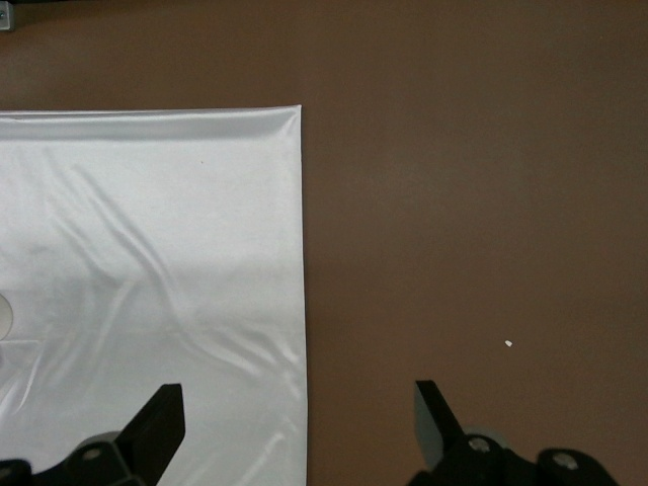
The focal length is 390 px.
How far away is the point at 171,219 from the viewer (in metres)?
0.588

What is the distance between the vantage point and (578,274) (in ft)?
1.868

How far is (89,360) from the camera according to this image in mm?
603

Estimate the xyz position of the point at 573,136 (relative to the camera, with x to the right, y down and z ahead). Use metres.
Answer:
(0.356, -0.156, 0.559)

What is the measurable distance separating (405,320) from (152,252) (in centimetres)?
39.5

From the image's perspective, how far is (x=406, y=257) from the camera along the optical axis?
0.579 metres

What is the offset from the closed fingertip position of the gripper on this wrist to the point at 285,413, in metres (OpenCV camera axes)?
(-0.053, 0.199, 0.434)

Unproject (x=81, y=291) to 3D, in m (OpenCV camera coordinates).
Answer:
(-0.377, 0.072, 0.598)

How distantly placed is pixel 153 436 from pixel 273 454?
54.8cm

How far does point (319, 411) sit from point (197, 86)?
1.709 ft

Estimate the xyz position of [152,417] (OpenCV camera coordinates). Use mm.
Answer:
(-55, 55, 122)

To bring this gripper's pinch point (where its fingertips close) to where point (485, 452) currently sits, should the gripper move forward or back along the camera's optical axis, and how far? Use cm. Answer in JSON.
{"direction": "back", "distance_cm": 6.4}

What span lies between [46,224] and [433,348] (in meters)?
0.619

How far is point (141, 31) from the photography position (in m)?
0.575

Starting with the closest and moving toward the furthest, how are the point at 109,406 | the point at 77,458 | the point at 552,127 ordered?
the point at 77,458 < the point at 552,127 < the point at 109,406

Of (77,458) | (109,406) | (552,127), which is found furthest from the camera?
(109,406)

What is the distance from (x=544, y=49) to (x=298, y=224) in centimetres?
43.3

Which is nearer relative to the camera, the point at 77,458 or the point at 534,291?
the point at 77,458

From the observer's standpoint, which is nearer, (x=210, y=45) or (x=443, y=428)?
(x=443, y=428)

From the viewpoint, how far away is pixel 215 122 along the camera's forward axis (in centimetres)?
57.6

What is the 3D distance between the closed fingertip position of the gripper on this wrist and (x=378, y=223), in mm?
432

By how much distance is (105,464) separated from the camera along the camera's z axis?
9.8 centimetres

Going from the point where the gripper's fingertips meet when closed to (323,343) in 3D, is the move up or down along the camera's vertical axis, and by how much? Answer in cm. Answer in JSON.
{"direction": "down", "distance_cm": 8.9}

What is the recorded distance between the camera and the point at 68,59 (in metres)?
0.581

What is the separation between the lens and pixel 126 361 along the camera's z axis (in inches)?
23.70

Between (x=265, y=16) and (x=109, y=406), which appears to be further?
(x=109, y=406)

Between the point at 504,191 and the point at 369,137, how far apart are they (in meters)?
0.213
